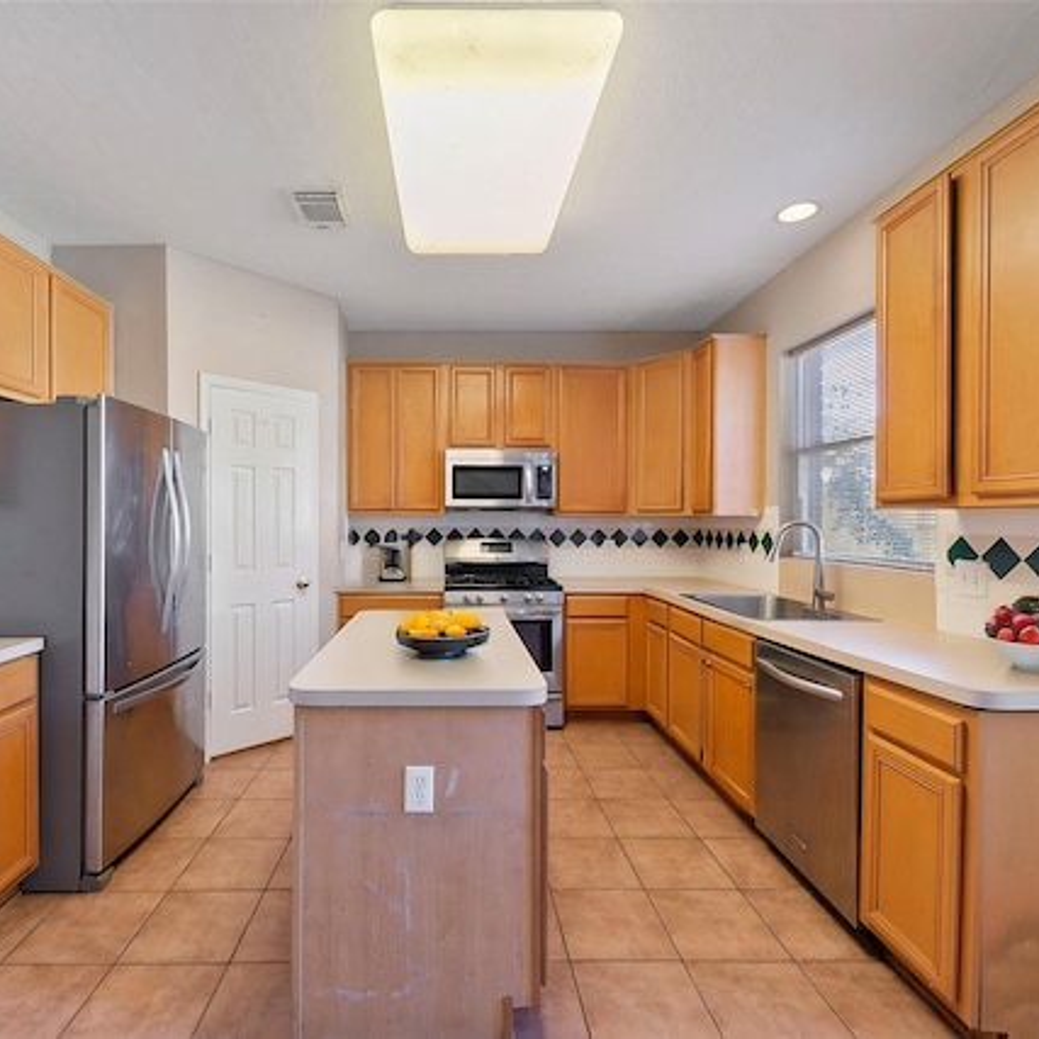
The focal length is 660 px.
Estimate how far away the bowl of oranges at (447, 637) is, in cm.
191.0
